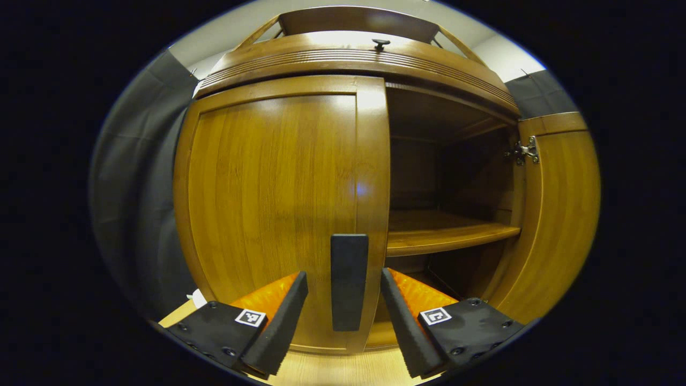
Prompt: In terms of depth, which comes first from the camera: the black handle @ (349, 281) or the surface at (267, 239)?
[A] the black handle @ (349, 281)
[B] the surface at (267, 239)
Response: A

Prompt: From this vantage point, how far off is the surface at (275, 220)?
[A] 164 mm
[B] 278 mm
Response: A

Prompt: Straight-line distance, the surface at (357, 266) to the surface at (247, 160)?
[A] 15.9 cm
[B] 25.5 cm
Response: A

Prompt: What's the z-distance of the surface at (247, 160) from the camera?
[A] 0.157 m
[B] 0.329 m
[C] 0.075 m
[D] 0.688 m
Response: A

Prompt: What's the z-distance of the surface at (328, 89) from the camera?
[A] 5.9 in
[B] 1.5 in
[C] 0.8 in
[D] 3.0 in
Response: A

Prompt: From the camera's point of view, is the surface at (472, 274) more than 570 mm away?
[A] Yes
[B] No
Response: B

